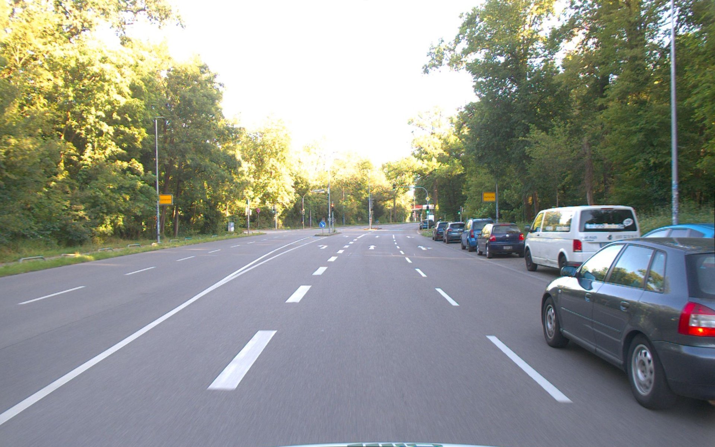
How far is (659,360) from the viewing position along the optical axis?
4994mm

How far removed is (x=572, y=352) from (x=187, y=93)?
139ft

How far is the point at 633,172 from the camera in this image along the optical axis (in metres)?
30.0

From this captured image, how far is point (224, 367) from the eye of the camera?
6.31 metres

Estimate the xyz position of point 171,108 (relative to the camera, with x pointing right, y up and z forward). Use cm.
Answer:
(-1558, 861, 4872)

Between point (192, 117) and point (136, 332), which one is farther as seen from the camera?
point (192, 117)

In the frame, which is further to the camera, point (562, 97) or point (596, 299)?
point (562, 97)

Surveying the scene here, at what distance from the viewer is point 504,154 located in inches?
1651

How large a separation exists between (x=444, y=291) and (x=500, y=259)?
39.4 ft

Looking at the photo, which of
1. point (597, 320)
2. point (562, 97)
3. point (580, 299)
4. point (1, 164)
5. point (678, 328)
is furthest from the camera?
point (562, 97)

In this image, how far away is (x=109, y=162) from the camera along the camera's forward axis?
41676 millimetres

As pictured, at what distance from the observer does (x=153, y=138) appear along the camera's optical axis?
4587 centimetres

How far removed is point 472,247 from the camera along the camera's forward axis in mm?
31492

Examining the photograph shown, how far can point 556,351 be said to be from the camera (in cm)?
725

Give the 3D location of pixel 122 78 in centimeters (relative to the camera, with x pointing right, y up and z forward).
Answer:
(-1439, 802, 3590)

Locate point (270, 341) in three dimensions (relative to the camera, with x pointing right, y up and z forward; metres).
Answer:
(-1.19, -1.49, 7.77)

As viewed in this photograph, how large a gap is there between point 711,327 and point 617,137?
26112 millimetres

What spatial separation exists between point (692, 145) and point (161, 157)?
3433 cm

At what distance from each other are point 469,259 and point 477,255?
116 inches

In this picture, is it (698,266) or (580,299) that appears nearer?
(698,266)

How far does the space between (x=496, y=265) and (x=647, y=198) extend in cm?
1222

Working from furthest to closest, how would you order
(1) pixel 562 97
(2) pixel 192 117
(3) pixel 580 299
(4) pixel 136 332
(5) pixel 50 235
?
(2) pixel 192 117 > (1) pixel 562 97 > (5) pixel 50 235 > (4) pixel 136 332 > (3) pixel 580 299

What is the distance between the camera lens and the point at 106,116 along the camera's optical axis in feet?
120
